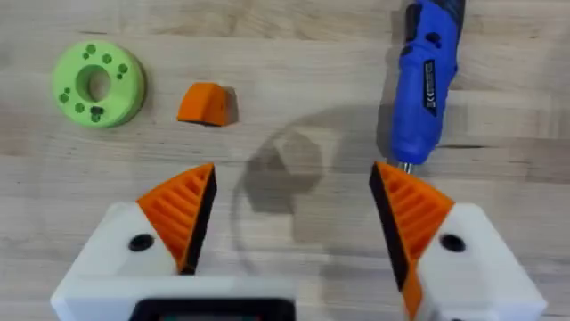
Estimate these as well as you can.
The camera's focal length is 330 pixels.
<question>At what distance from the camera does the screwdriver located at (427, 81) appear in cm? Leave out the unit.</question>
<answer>29.6</answer>
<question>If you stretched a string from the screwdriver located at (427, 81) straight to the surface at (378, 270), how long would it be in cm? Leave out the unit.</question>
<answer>19.9</answer>
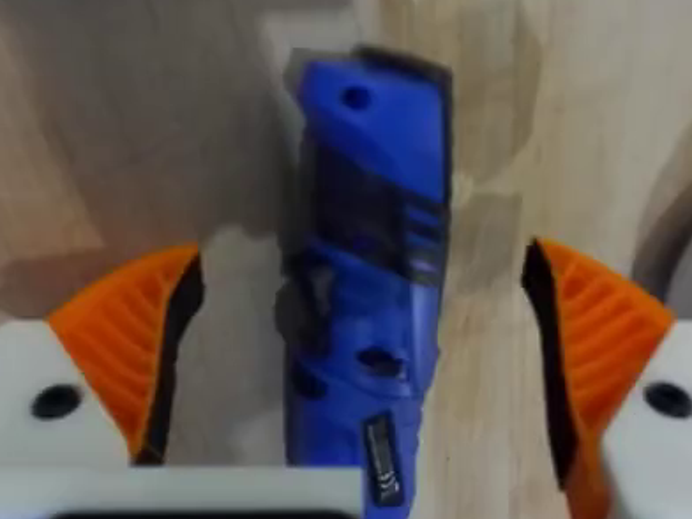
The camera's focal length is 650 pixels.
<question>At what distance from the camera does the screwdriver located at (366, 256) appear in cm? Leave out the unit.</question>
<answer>17.3</answer>
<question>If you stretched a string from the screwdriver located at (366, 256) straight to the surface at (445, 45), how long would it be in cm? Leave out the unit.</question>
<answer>7.5</answer>
